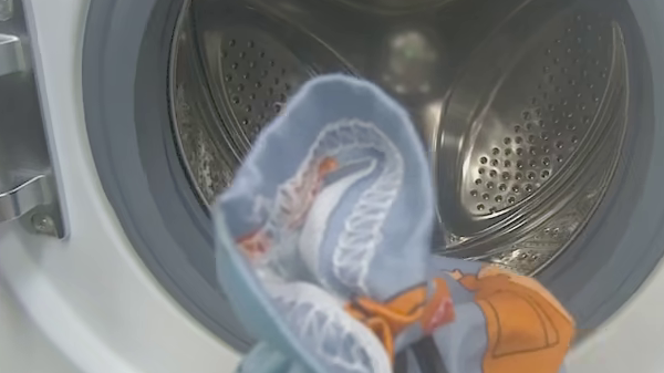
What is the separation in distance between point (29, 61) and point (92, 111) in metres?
0.04

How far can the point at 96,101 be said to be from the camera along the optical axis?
303mm

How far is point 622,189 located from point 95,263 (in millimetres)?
321

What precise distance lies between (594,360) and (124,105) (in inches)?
12.61

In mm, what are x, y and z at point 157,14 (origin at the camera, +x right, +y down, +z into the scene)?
(-86, -85, 286)

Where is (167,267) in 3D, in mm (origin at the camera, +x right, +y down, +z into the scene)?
(-101, 51, 346)

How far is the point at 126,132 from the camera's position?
310mm

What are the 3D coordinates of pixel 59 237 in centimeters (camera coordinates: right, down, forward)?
(-16.3, 3.2, 34.1)

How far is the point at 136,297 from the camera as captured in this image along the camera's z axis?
356 mm

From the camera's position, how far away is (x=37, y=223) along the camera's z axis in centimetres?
33.8

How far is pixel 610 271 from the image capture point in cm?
30.0

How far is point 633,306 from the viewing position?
308mm

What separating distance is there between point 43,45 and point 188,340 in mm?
195

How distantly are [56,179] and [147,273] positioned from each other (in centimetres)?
7.6

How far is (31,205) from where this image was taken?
319 mm

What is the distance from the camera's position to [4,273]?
13.66 inches

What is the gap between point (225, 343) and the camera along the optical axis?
1.185 feet

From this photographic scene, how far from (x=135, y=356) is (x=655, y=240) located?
0.34 m
